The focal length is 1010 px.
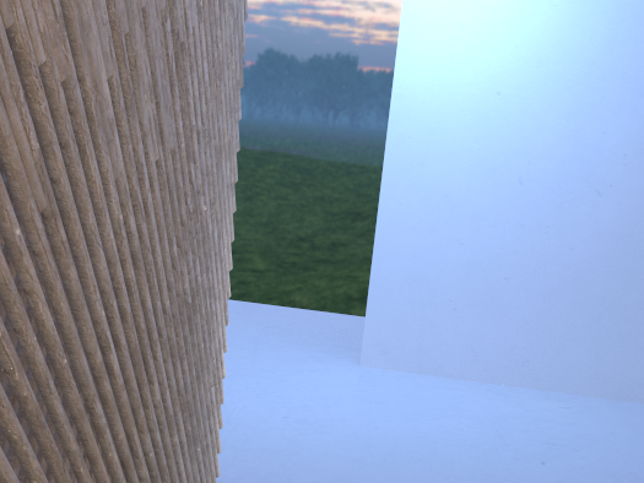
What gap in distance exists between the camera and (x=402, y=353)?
8.82 m

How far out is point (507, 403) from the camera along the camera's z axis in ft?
26.4

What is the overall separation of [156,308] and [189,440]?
0.88m

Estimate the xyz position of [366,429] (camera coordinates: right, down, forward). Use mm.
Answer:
(304, 1222, 6870)

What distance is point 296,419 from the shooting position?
6.94 metres

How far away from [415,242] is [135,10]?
6.41m

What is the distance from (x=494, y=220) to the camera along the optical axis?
8.62 metres

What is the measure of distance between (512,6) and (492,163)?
3.45 feet

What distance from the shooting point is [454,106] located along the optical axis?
862 centimetres

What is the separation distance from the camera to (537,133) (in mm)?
8530

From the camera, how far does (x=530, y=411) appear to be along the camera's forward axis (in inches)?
310

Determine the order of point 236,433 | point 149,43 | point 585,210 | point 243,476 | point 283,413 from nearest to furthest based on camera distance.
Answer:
point 149,43, point 243,476, point 236,433, point 283,413, point 585,210

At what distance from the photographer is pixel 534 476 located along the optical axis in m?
6.18

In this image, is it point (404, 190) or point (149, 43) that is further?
point (404, 190)

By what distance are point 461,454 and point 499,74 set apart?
10.6 ft

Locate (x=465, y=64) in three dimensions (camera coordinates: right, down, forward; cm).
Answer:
(108, -122, 859)

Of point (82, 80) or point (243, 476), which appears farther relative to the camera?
point (243, 476)

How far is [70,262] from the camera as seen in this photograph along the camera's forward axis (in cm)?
199

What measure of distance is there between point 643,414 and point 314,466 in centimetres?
339

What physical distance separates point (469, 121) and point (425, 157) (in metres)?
0.41

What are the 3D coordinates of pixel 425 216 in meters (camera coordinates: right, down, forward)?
(0.83, -0.16, 8.71)

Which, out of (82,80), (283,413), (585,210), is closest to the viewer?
(82,80)

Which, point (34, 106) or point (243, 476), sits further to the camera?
point (243, 476)
